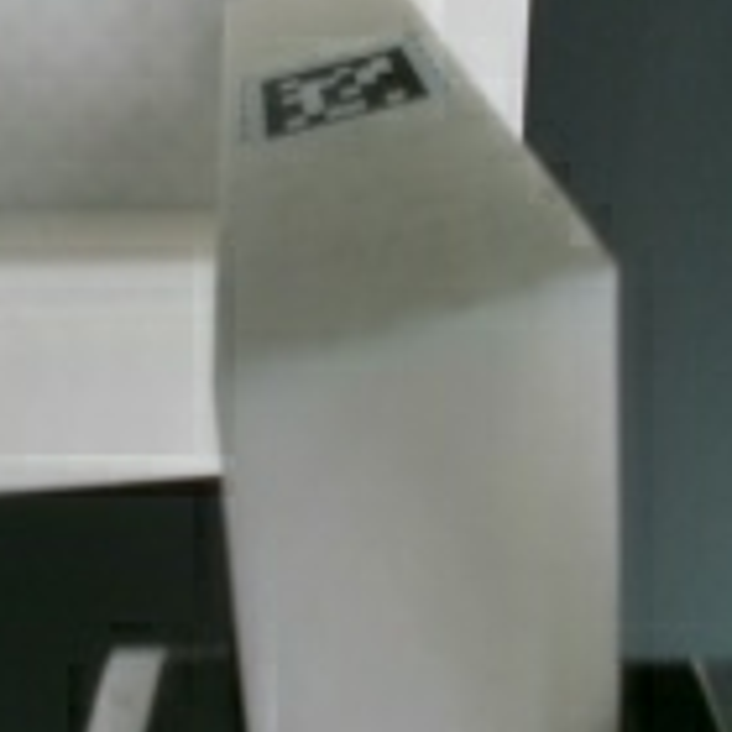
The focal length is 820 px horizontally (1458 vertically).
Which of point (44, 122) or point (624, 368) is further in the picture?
point (624, 368)

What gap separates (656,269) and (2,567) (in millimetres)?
172

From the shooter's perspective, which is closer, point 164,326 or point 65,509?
point 164,326

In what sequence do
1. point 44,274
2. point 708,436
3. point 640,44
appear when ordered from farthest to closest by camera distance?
point 708,436
point 640,44
point 44,274

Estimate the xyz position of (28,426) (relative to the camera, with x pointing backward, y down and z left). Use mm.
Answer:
(-172, 7, 70)

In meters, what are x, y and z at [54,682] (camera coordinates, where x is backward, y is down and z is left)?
(-0.216, 0.045, 0.080)

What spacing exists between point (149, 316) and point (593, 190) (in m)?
0.11

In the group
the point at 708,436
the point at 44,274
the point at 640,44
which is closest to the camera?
the point at 44,274

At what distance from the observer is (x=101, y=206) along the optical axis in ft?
0.63

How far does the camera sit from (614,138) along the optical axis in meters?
0.21

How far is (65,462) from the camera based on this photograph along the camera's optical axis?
175 mm

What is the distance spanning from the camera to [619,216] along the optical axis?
0.701 feet

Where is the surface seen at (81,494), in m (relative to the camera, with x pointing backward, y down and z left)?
(-0.207, 0.018, 0.071)

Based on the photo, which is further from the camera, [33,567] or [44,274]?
[33,567]

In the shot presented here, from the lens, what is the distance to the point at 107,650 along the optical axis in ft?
0.71

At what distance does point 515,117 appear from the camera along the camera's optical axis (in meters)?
0.17

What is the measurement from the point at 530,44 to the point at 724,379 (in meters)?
0.08

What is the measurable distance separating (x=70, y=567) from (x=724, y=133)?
17.9 cm

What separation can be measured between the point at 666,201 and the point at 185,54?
124mm

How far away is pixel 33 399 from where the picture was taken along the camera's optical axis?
17.1 cm

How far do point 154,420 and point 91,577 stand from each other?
0.05 metres

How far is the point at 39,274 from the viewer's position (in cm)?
16.6

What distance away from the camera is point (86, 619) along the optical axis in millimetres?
213
